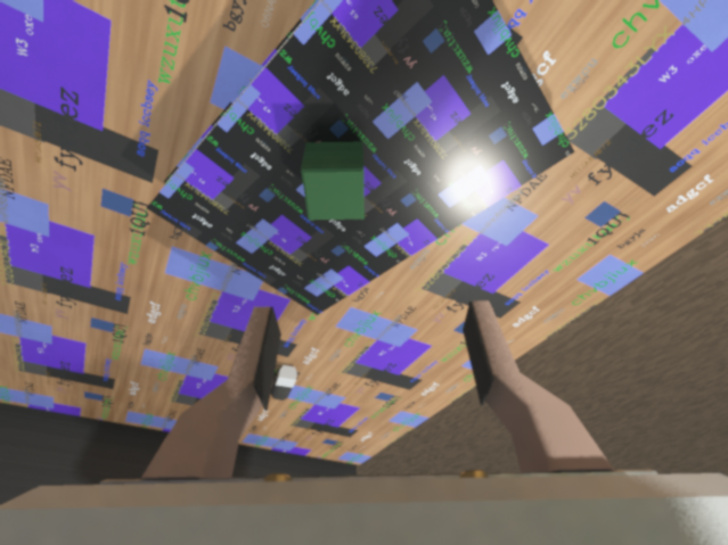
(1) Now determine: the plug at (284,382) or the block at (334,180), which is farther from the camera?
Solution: the plug
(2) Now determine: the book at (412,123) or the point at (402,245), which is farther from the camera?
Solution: the point at (402,245)
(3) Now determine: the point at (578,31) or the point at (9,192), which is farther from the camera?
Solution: the point at (9,192)
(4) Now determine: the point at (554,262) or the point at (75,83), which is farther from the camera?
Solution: the point at (554,262)
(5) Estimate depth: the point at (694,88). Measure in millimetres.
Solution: 215 millimetres
